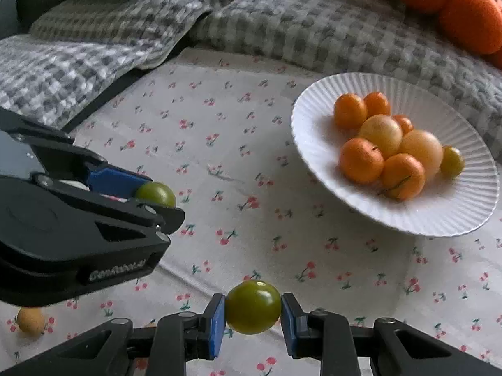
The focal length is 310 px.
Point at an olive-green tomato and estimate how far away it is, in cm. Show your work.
Position in the image: (253, 306)
Endpoints: (253, 280), (253, 334)
Apparent span = 334 - 280 = 54 px
Actual span: about 2.6 cm
Depth = focal length * actual span / apparent span = 310 * 2.6 / 54 = 14.9 cm
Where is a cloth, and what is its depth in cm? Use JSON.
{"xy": [203, 124], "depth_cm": 31.4}
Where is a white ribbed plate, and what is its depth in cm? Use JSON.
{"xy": [450, 208], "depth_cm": 22.6}
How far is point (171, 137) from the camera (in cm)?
30.5
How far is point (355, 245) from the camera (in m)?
0.24
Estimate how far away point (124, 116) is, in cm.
32.8
